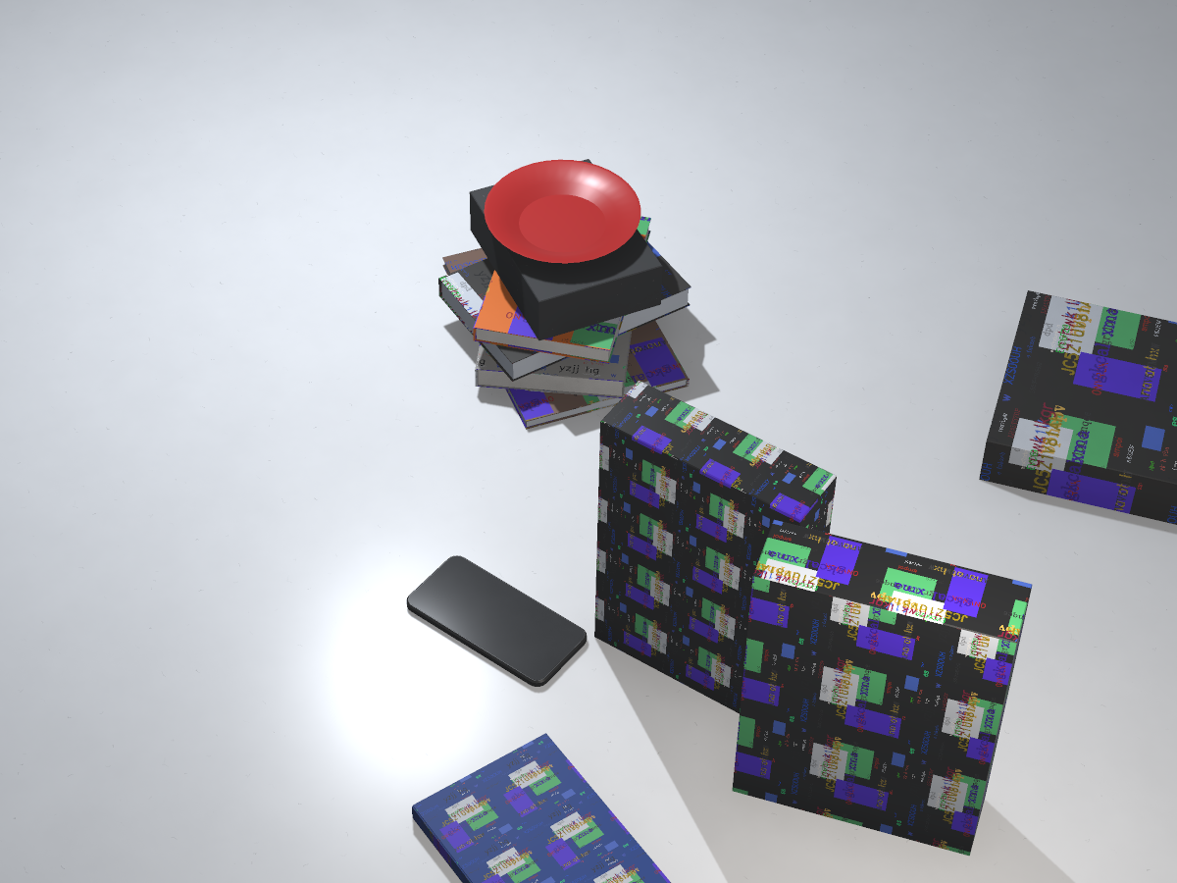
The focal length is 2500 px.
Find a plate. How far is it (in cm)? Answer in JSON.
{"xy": [562, 211], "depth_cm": 230.5}
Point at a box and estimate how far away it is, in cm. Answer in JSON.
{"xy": [690, 535], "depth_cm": 195.4}
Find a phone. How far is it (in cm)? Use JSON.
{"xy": [496, 620], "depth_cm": 212.3}
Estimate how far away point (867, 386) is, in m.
2.336
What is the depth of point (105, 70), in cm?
264.4
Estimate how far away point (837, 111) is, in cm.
261.6
